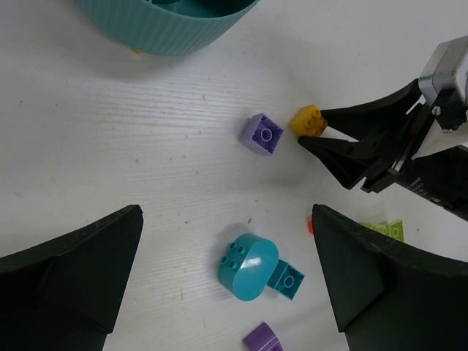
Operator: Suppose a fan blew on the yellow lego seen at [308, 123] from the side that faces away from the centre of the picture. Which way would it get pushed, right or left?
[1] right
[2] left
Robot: 2
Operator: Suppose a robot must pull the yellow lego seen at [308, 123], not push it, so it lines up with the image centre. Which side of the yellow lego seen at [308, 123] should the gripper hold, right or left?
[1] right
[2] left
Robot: 2
